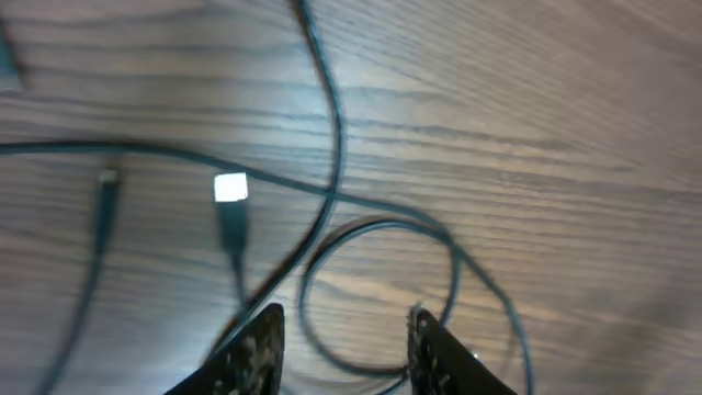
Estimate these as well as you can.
| Euclidean distance the bright metal plug at (229, 189) to the darker plug at (106, 180) (cm) | 6 |
